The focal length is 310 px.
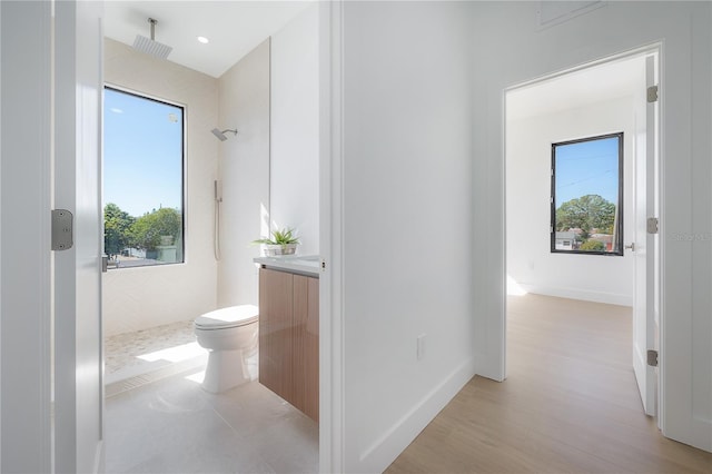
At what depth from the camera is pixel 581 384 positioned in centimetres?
205

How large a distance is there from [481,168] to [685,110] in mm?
982

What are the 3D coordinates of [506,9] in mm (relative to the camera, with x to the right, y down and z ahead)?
(991, -1495, 2033)

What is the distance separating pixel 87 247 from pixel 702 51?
8.41 feet

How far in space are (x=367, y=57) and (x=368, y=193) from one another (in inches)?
22.2

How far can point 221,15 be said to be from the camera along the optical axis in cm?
256

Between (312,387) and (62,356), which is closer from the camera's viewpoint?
(62,356)

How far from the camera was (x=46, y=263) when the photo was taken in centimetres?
60

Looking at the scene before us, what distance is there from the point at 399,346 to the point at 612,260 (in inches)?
168

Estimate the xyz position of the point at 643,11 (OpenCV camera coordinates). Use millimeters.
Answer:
(1453, -1138, 1563)

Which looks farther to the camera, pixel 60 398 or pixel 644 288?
pixel 644 288

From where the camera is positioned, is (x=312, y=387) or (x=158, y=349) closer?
(x=312, y=387)

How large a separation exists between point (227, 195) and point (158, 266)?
1.02 m

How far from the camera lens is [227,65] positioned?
10.9 ft

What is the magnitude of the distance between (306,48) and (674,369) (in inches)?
120

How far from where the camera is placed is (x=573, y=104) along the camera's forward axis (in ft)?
14.3

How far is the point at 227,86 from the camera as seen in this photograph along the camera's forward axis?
11.2 ft

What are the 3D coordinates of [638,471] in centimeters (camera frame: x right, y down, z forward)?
(121, 100, 133)

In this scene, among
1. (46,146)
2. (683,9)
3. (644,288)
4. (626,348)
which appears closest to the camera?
(46,146)

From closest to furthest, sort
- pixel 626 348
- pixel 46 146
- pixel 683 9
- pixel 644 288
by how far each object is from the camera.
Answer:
pixel 46 146 → pixel 683 9 → pixel 644 288 → pixel 626 348

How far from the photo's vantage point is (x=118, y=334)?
9.70 ft

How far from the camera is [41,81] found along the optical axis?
0.59m

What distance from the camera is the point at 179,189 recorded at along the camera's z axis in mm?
3406
